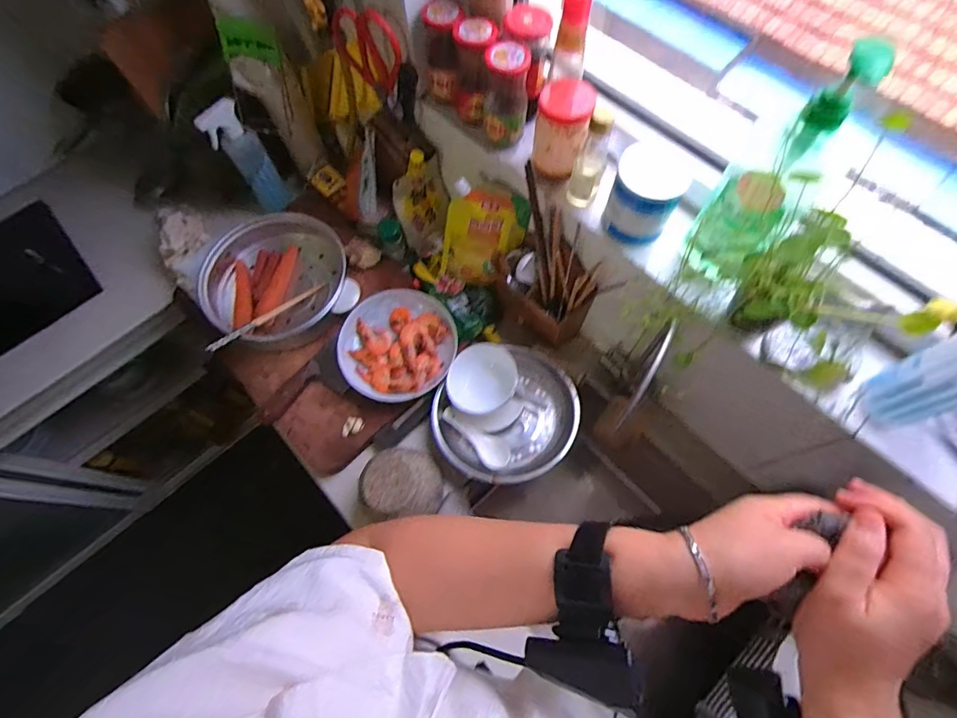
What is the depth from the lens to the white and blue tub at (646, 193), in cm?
58.2
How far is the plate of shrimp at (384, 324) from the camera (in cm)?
79.4
